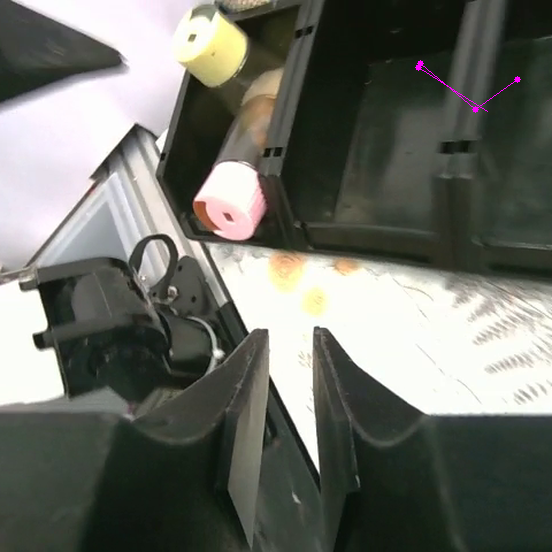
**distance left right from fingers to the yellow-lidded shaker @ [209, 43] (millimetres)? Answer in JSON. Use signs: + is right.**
{"right_mm": -59}

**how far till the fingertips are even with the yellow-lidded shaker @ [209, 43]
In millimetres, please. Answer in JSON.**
{"estimate_mm": 249}

